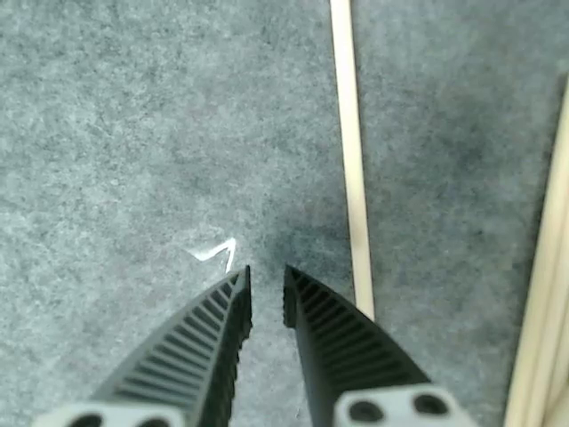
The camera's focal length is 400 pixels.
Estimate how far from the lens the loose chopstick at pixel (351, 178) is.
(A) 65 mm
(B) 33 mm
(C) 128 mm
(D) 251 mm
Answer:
C
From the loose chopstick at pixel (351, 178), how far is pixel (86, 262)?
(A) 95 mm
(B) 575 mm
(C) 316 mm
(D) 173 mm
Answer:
A
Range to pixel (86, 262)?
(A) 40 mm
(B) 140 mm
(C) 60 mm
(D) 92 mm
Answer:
B
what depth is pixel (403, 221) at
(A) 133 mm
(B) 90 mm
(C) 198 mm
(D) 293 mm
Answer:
A
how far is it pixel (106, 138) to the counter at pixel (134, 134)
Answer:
10 mm
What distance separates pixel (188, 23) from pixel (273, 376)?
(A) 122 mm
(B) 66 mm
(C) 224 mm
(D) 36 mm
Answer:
A
